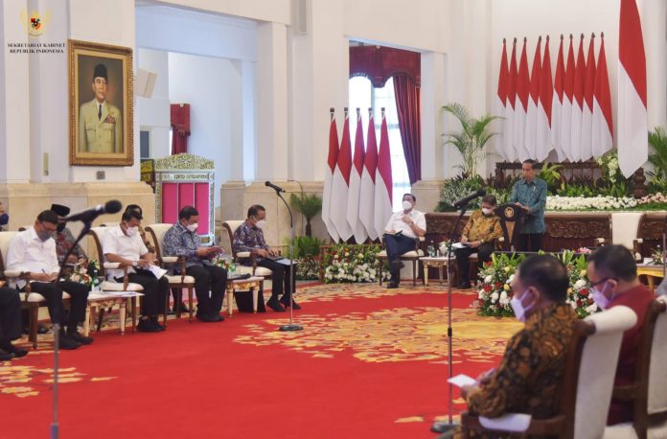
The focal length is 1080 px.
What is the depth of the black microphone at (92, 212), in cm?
524.6
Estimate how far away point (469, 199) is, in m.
7.05
